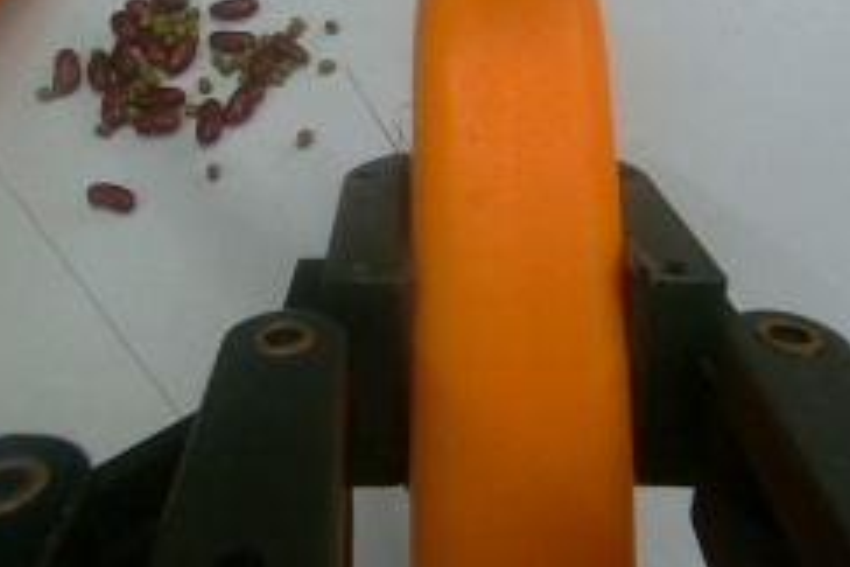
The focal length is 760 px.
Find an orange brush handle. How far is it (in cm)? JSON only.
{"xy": [522, 470], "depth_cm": 7.4}
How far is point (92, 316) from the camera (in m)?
0.198
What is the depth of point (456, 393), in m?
0.077
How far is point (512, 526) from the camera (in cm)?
7.3
